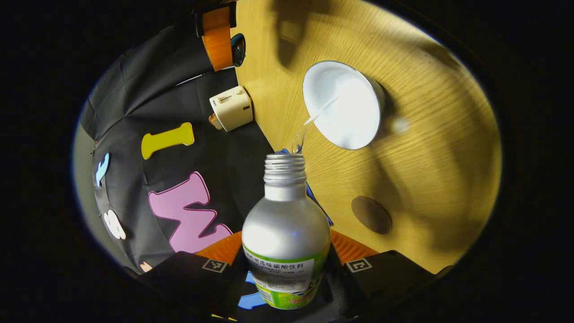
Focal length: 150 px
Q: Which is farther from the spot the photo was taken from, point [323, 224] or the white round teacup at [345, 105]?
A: The white round teacup at [345, 105]
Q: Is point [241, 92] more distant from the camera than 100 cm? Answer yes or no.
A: No
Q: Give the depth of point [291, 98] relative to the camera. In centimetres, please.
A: Approximately 25.6 cm
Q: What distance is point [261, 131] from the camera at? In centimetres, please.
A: Approximately 66.6 cm
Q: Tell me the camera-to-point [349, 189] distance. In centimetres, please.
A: Approximately 25.1 cm
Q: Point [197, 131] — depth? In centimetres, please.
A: Approximately 58.2 cm
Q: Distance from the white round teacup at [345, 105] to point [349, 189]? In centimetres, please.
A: Approximately 19.6 cm
